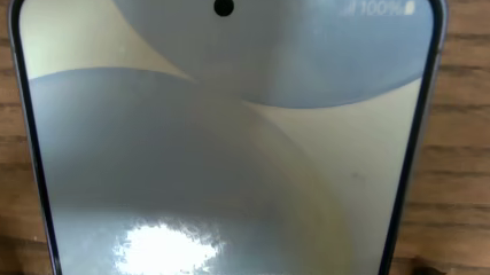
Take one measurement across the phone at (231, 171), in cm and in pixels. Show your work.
True size ~ 8.0 cm
Edges: (35, 171), (409, 171)
Size in pixels = 409 - 35 = 374 px
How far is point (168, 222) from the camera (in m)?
0.08
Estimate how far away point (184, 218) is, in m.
0.08
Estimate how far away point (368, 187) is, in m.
0.08
